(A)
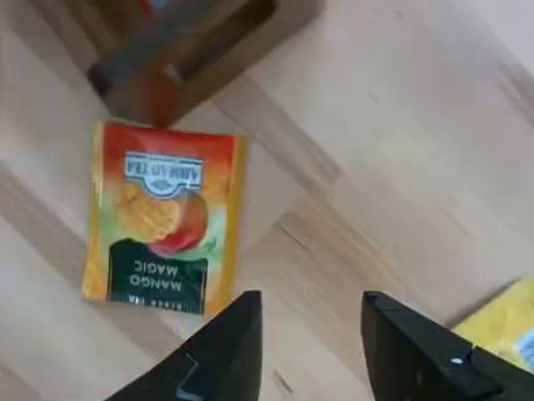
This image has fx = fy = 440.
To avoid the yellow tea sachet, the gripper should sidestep right.
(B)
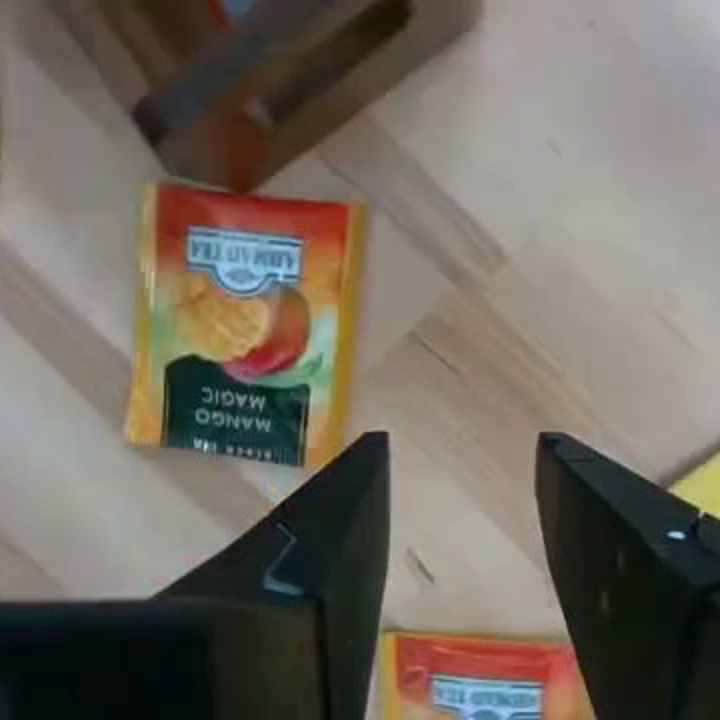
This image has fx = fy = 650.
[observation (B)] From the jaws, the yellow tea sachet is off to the left as seen in the photo.
